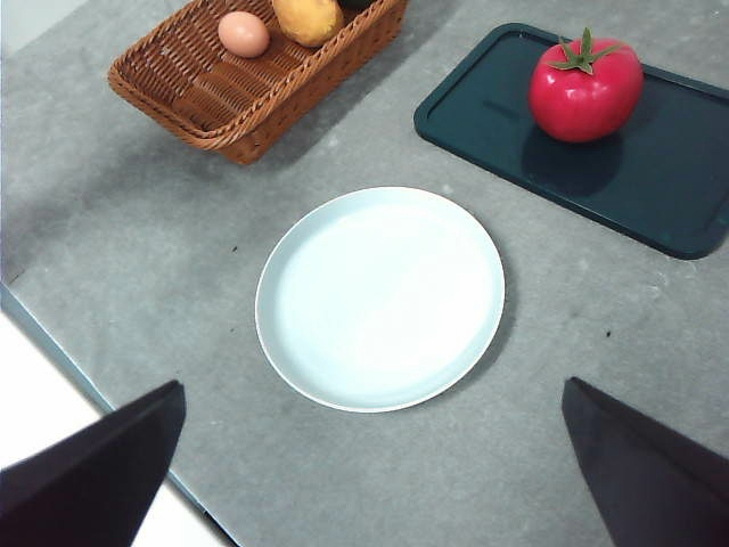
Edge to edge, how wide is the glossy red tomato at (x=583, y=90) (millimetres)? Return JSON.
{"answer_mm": 78}

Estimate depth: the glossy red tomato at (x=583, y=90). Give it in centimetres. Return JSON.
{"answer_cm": 37.5}

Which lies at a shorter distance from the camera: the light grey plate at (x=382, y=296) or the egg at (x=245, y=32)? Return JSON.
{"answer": "light grey plate"}

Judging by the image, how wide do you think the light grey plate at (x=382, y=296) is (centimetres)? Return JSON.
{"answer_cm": 18.5}

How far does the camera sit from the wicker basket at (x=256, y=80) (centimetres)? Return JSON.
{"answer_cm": 53.4}

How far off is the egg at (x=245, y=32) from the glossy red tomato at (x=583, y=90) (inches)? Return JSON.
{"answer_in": 13.1}

